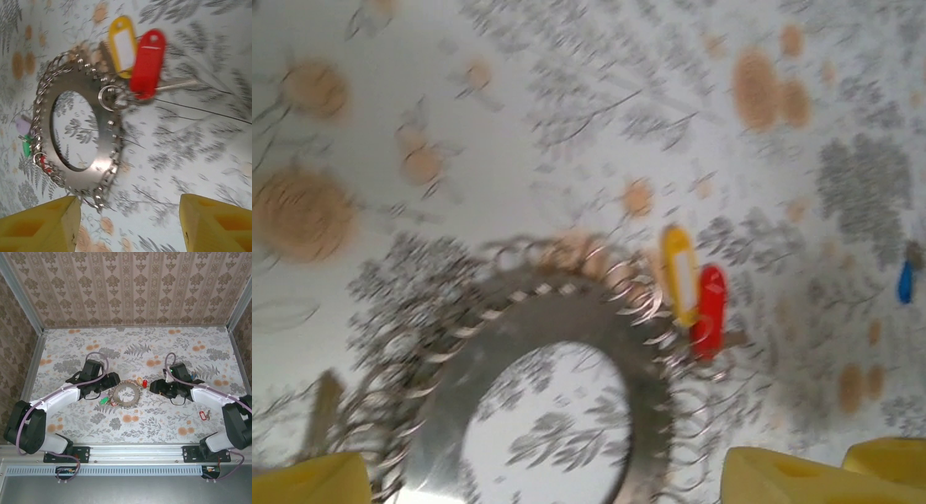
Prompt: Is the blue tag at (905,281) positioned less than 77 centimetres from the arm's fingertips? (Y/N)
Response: Y

